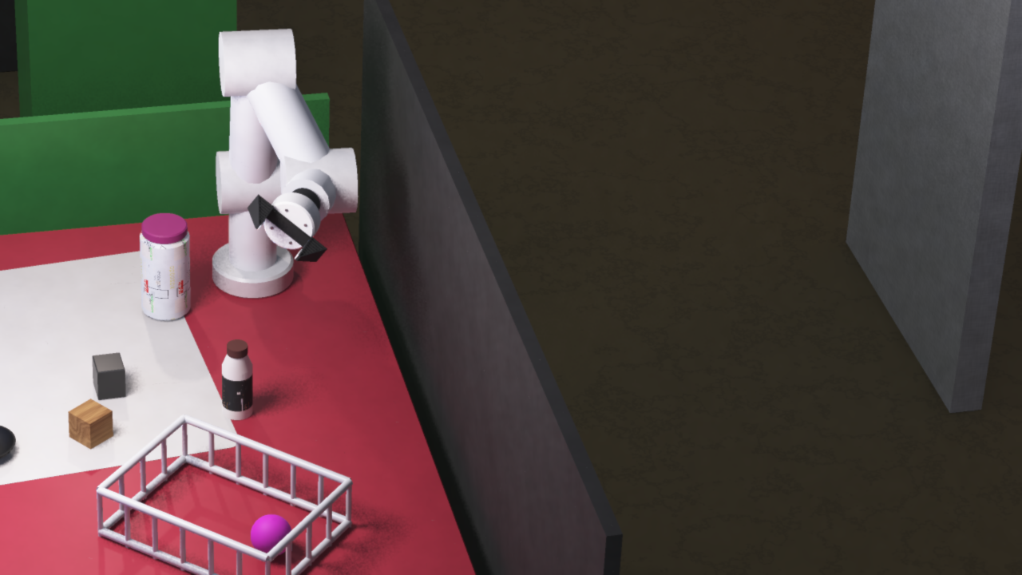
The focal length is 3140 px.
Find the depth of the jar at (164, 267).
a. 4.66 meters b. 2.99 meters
a

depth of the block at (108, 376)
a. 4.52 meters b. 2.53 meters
a

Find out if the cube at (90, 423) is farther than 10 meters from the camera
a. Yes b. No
b

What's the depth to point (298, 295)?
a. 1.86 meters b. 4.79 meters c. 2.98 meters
b

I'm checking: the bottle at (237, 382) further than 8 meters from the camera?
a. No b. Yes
a

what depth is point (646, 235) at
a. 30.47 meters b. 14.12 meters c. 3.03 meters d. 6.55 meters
d

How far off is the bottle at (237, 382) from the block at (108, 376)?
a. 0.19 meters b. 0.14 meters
a

